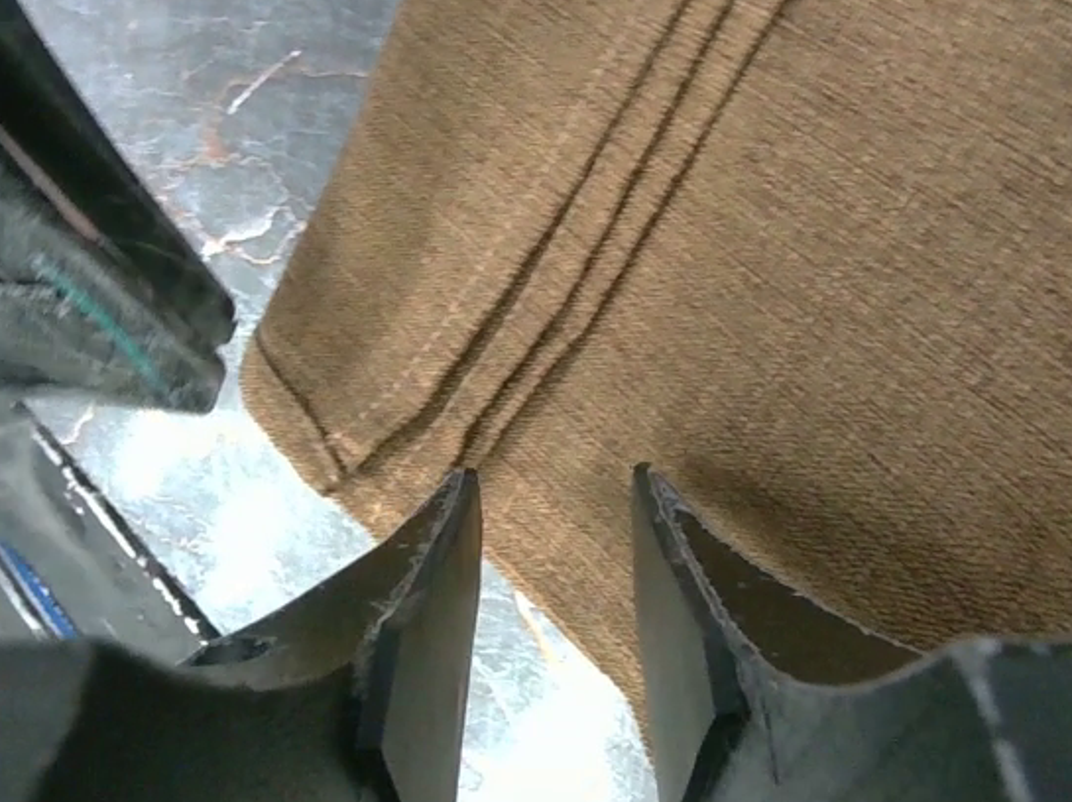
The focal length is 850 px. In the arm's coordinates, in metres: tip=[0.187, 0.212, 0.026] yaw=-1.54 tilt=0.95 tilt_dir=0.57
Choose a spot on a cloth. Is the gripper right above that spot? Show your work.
Cloth: at (872, 215)
Going straight down, the gripper lands at: (614, 471)
Error right in the picture ≈ 0.047 m
Error up in the picture ≈ 0.046 m
Picture right, in the arm's axes = (cos(yaw), sin(yaw)) = (cos(-1.54), sin(-1.54)) = (0.031, -1.000)
Picture up, in the arm's axes = (-sin(yaw), cos(yaw)) = (1.000, 0.031)
Move = error right * picture right + error up * picture up = 0.047 * (0.031, -1.000) + 0.046 * (1.000, 0.031) = (0.047, -0.046) m
Target = tip + move = (0.187, 0.212) + (0.047, -0.046) = (0.234, 0.166) m
Distance to move = sqrt(0.047^2 + (-0.046)^2) = 0.066 m
Lined up (within 0.02 m)? 0.066 >= 0.02, so no
